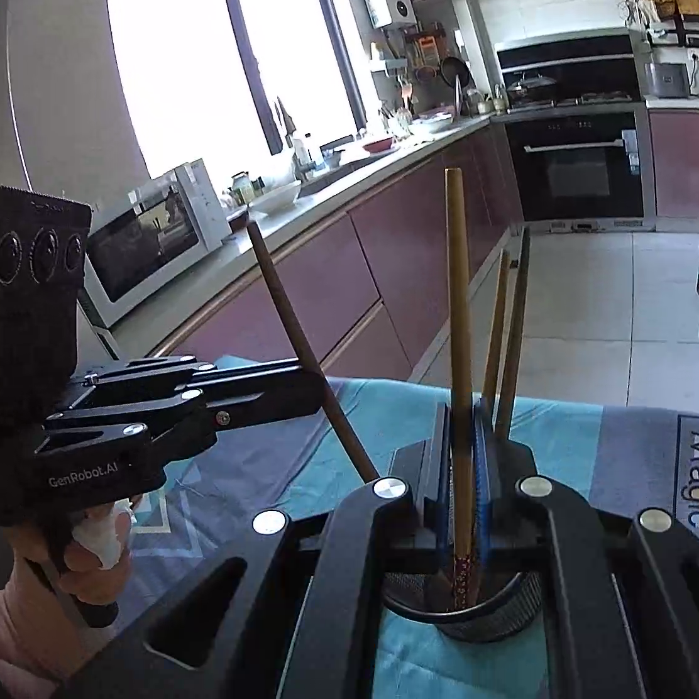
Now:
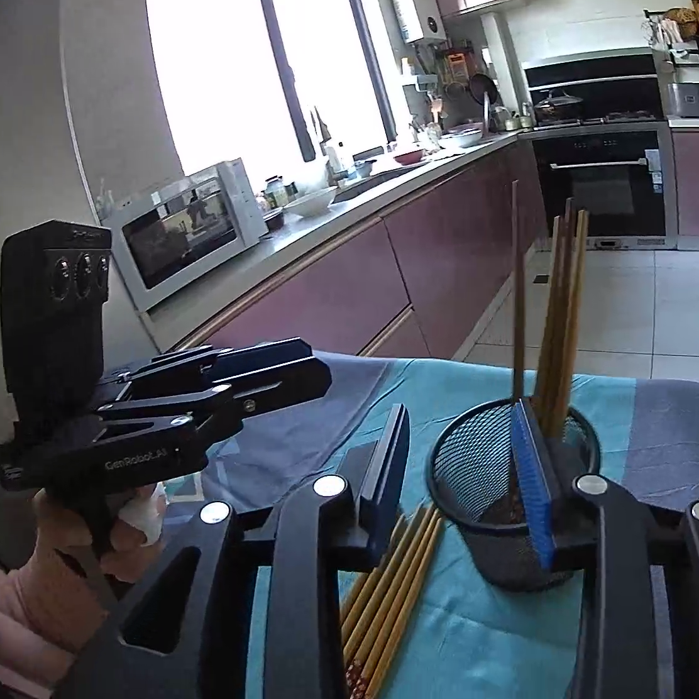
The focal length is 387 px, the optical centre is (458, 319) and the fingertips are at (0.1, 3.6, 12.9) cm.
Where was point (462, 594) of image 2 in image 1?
[415, 643]
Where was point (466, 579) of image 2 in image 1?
[418, 629]
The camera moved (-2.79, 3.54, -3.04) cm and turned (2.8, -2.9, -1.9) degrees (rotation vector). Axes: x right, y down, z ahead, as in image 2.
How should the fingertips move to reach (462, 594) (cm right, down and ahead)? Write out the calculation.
Same point in image 1: (415, 643)
Lens distortion: too large to triangulate
Depth ≈ 20.1 cm
Right of the camera ≈ 0.3 cm
Down from the camera ≈ 17.6 cm
Offset = (right, down, depth) - fingertips = (0.3, 17.6, 20.1) - (0.1, 3.6, 12.9) = (0.2, 14.0, 7.2) cm
Would closing now pinch that exact spot? no
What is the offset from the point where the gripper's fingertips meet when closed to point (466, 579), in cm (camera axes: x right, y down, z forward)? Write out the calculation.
Same point in image 1: (418, 629)
Lens distortion: too large to triangulate
Depth ≈ 21.1 cm
Right of the camera ≈ 0.5 cm
Down from the camera ≈ 17.0 cm
Offset = (right, down, depth) - fingertips = (0.5, 17.0, 21.1) - (0.1, 3.6, 12.9) = (0.4, 13.4, 8.2) cm
Would closing now pinch that exact spot? no
